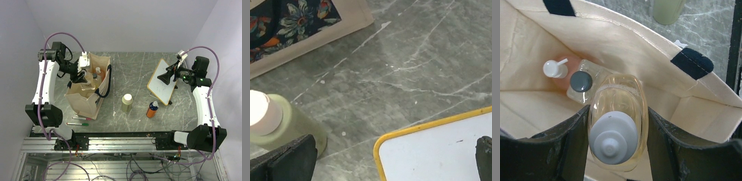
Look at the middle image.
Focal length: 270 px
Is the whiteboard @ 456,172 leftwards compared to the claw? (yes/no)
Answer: No
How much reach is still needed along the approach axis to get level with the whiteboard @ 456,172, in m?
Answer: 0.055 m
